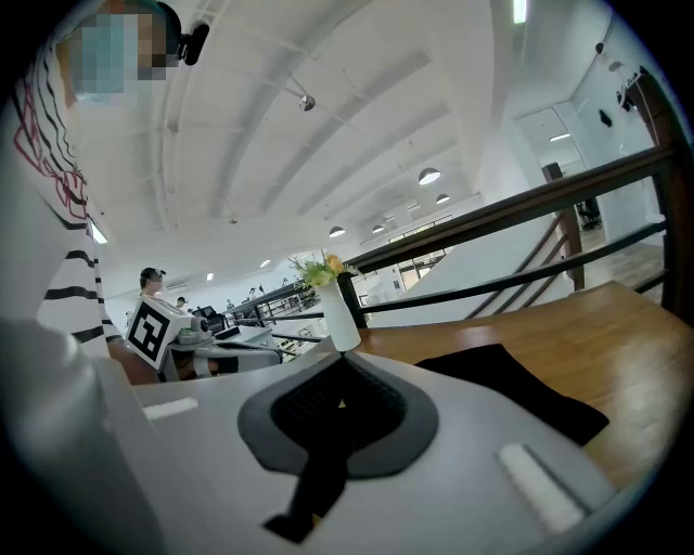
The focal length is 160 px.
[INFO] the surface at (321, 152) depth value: 3.079 m
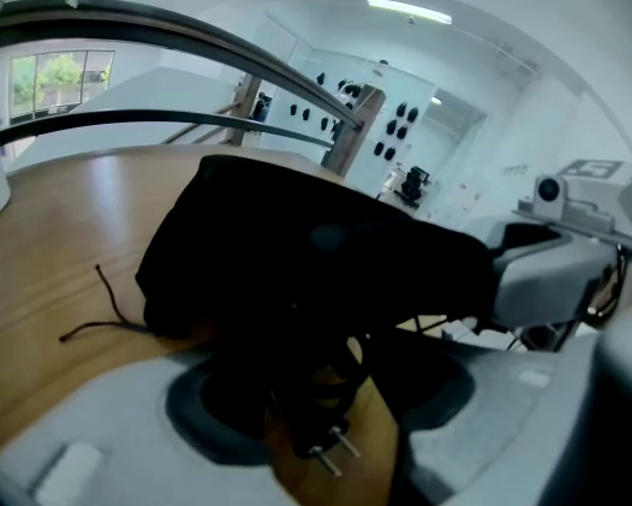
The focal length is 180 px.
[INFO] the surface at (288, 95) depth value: 2.879 m
